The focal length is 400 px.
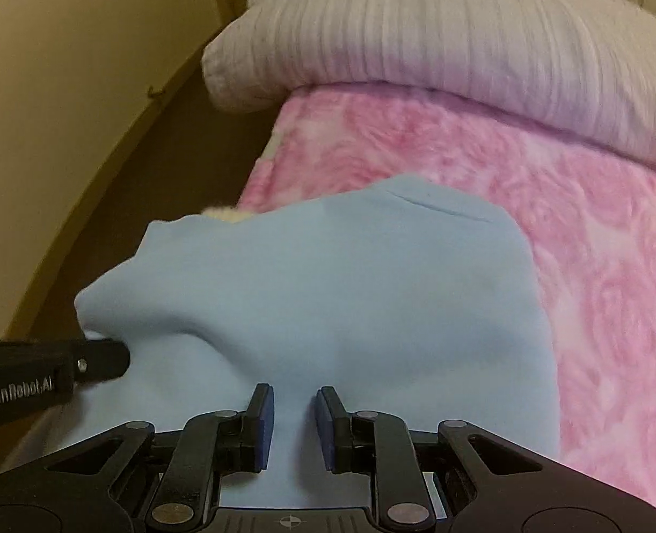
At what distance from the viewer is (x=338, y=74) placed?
39.2 centimetres

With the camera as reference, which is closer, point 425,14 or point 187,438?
point 187,438

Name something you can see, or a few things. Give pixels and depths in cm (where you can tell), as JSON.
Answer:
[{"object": "light blue garment", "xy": [334, 306]}, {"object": "pink blanket", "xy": [587, 253], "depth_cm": 29.6}]

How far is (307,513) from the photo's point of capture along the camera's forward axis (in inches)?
2.22

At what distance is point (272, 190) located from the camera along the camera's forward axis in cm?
36.6

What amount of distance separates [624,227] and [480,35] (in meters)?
0.236

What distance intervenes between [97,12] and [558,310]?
133.1cm

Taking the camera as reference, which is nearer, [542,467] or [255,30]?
[542,467]

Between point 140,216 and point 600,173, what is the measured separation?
1.115 metres

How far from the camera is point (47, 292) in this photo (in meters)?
0.975

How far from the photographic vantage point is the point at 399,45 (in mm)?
360

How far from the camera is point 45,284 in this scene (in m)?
0.971

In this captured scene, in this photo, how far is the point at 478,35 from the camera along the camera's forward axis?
34.3 cm

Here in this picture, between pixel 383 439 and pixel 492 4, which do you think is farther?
pixel 492 4

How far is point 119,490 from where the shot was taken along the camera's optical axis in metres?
0.058

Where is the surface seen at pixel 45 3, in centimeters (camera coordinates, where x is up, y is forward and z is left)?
(75.2, 71.0, 72.3)

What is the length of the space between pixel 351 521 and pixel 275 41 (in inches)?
17.79

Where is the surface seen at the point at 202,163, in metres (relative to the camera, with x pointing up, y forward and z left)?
(0.322, 1.168, 0.379)
